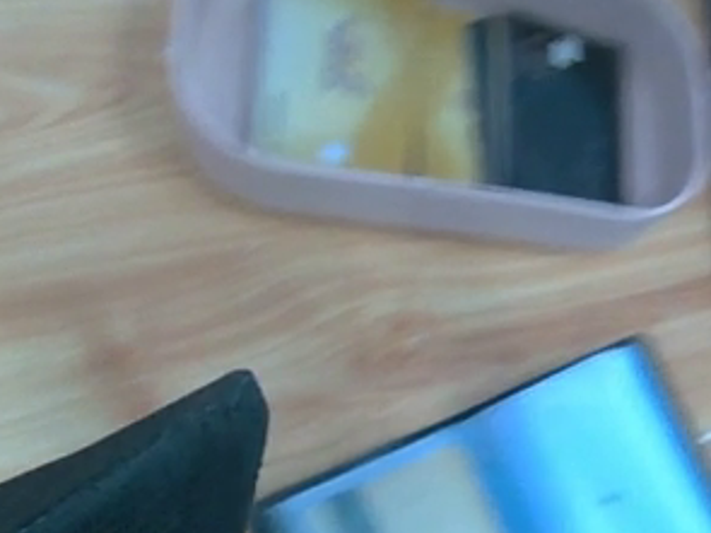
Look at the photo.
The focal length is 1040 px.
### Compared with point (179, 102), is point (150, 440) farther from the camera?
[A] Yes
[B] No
B

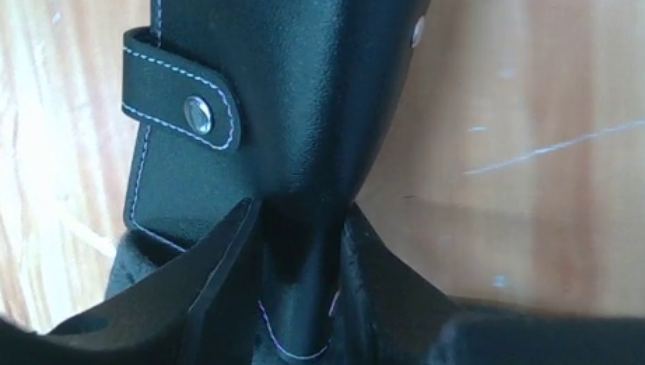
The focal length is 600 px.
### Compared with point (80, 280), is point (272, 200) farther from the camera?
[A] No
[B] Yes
A

